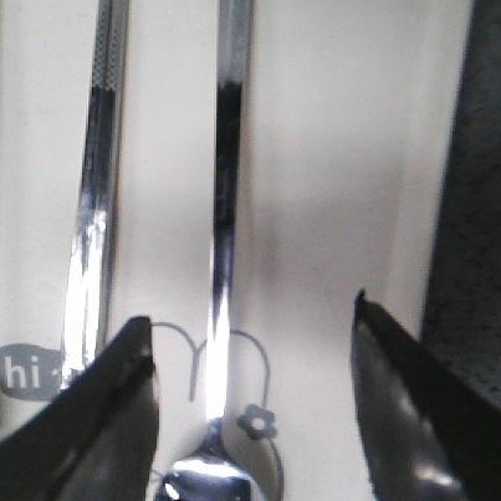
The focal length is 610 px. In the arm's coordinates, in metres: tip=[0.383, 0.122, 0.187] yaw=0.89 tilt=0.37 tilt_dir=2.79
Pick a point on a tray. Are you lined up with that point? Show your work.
Tray: at (347, 91)
Spot straight below the gripper: (284, 293)
Gap right in the picture ≈ 0.020 m
Gap up in the picture ≈ 0.058 m
Picture right, in the arm's axes = (cos(yaw), sin(yaw)) = (cos(0.89), sin(0.89)) = (0.629, 0.777)
Picture up, in the arm's axes = (-sin(yaw), cos(yaw)) = (-0.777, 0.629)
Move = gap right × picture right + gap up × picture up = 0.020 × (0.629, 0.777) + 0.058 × (-0.777, 0.629) = (-0.032, 0.052) m
Goal = tip + move = (0.383, 0.122) + (-0.032, 0.052) = (0.351, 0.174) m
Distance to move = √((-0.032)² + 0.052²) = 0.061 m
Lined up (within 0.02 m)? 0.061 ≥ 0.02, so no
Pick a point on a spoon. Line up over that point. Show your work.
Spoon: at (226, 128)
Spot straight below the gripper: (284, 293)
Gap right in the picture ≈ -0.015 m
Gap up in the picture ≈ 0.049 m
Picture right, in the arm's axes = (cos(yaw), sin(yaw)) = (cos(0.89), sin(0.89)) = (0.629, 0.777)
Picture up, in the arm's axes = (-sin(yaw), cos(yaw)) = (-0.777, 0.629)
Move = gap right × picture right + gap up × picture up = -0.015 × (0.629, 0.777) + 0.049 × (-0.777, 0.629) = (-0.048, 0.019) m
Goal = tip + move = (0.383, 0.122) + (-0.048, 0.019) = (0.335, 0.141) m
Distance to move = √((-0.048)² + 0.019²) = 0.052 m
Already lined up (within 0.02 m)? 0.052 ≥ 0.02, so no
